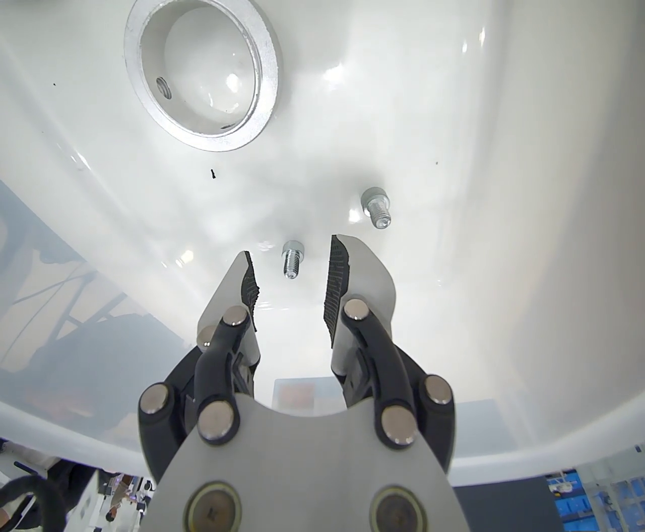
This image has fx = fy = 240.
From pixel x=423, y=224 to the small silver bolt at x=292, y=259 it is 7.2cm.
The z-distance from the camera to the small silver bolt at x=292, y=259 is 13.2cm.
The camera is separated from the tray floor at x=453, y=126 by 9.1cm.
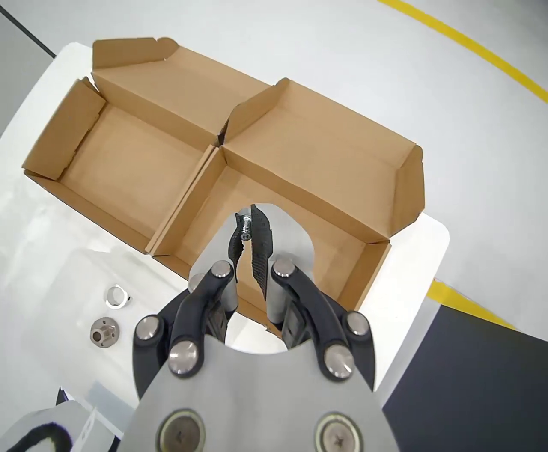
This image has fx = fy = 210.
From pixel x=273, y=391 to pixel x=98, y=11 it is 234.4cm.
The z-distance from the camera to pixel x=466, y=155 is 105.6cm.
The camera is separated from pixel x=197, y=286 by 8.1cm.
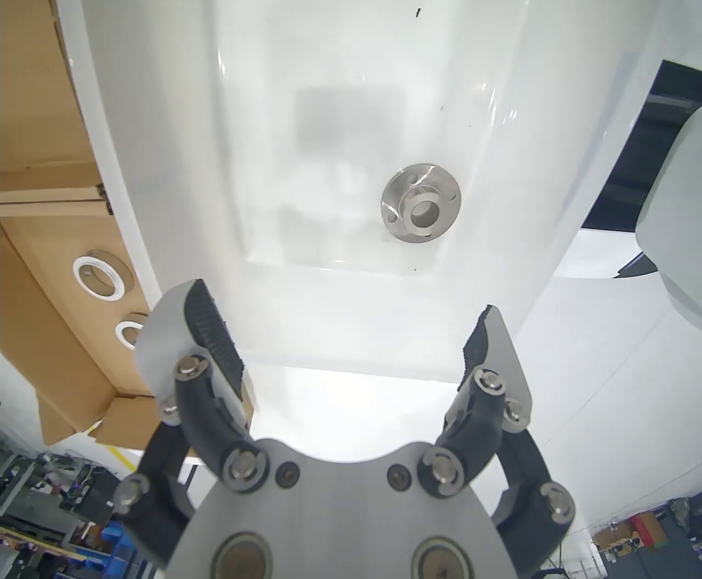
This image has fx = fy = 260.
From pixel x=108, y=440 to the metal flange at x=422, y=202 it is 47.3cm.
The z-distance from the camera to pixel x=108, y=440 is 32.7cm.
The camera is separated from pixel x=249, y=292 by 24.7cm.
